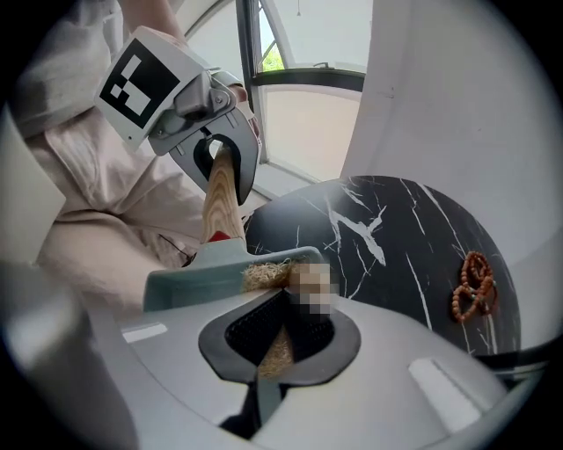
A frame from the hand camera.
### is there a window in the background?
yes, near the top

### What's the camera depth reading for the spot at 198,287, in cm? Leave out the unit.
11.3

### How far away from the viewer does the spot at 265,275 sit, in cm? Leave out the unit.
11.5

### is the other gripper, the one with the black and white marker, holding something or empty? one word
holding

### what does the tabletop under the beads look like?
it's a rounded black surface with white marble-like veins.

